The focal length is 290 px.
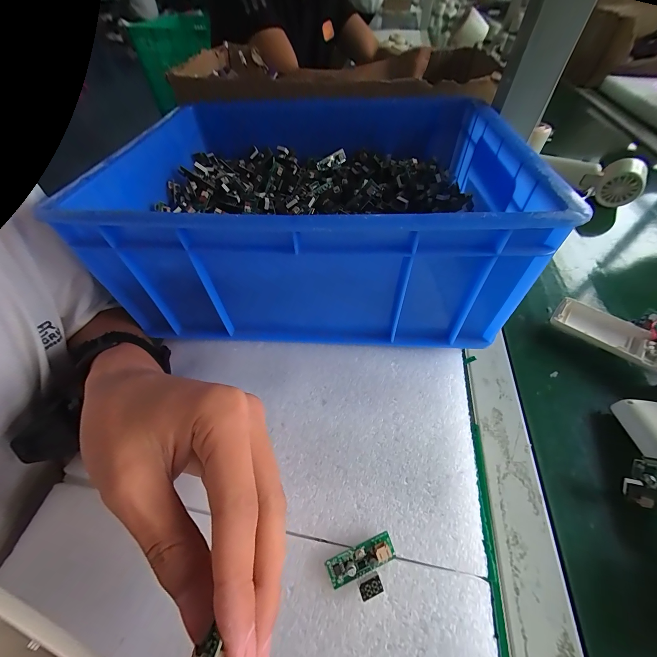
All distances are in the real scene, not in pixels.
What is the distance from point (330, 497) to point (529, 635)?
5.38 inches

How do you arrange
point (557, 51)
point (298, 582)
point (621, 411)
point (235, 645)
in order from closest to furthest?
point (235, 645) → point (298, 582) → point (557, 51) → point (621, 411)

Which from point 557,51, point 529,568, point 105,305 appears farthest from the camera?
point 105,305

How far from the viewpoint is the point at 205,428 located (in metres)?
0.124

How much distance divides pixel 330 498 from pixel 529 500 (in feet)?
0.484

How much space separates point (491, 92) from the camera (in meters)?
0.350

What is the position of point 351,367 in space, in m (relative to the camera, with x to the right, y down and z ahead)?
(0.019, 0.033, 0.245)

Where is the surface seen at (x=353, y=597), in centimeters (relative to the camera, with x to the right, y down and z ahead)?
(1.3, 14.4, 15.3)

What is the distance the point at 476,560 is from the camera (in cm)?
16.1

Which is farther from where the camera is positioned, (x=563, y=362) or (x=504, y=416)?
(x=563, y=362)

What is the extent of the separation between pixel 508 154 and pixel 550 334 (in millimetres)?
201

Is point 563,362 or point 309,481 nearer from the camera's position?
point 309,481

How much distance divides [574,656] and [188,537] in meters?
0.225

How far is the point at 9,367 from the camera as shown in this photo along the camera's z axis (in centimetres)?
18.6

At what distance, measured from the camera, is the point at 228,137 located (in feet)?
1.142

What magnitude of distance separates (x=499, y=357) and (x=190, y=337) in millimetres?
297

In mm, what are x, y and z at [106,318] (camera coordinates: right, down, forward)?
(-219, -10, 283)

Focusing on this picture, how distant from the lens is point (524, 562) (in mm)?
187

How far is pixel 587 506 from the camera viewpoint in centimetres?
21.3

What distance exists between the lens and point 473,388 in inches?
10.39

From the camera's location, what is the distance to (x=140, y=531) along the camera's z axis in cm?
11.3

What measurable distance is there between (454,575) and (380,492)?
0.054 metres

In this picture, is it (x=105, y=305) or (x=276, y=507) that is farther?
(x=105, y=305)
